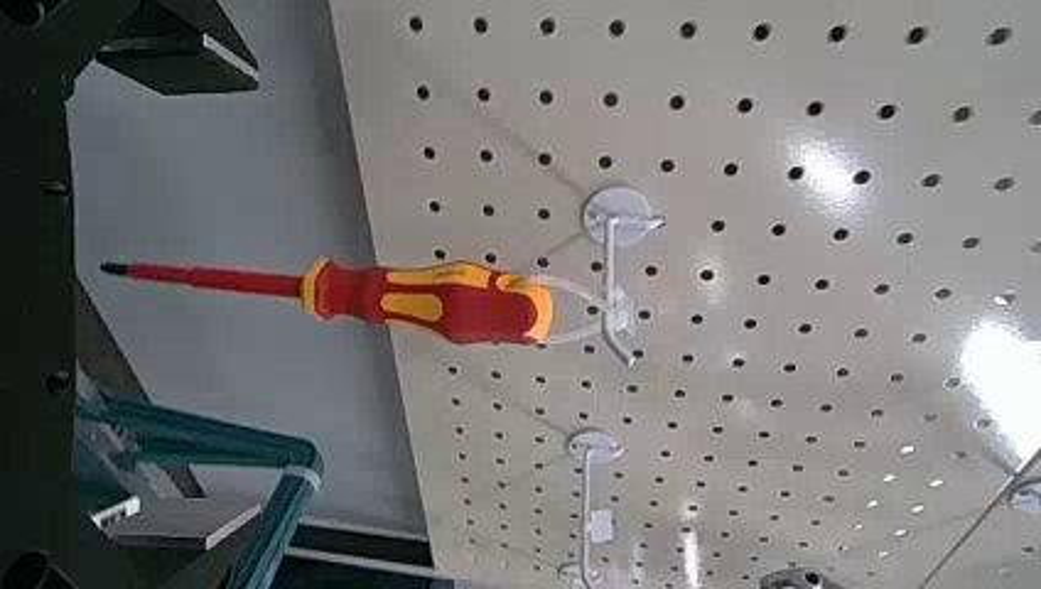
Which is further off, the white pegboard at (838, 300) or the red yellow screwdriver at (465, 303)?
The white pegboard
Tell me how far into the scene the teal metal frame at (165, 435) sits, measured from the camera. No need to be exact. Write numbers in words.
Twenty-six centimetres
